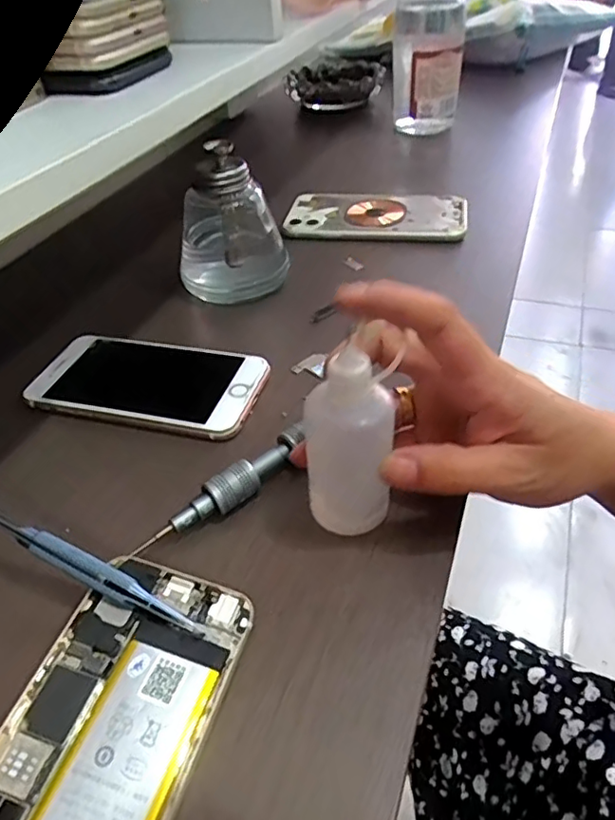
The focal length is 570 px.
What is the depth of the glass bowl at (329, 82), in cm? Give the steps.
Edges: (285, 83), (383, 82)
Physical size across the view ≈ 13.0 cm
Size in pixels = √((383 - 285)² + (83 - 82)²) = 98 px
Distance from the camera = focal length × physical size / size in pixels = 570 × 13.0 / 98 = 75.6 cm
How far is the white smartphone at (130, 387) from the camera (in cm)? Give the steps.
Edges: (39, 373), (257, 400)
Physical size across the view ≈ 13.0 cm
Size in pixels = √((257 - 39)² + (400 - 373)²) = 220 px
Distance from the camera = focal length × physical size / size in pixels = 570 × 13.0 / 220 = 33.7 cm
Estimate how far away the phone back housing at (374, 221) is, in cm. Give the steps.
Edges: (285, 217), (467, 221)
Physical size across the view ≈ 15.4 cm
Size in pixels = √((467 - 285)² + (221 - 217)²) = 182 px
Distance from the camera = focal length × physical size / size in pixels = 570 × 15.4 / 182 = 48.2 cm
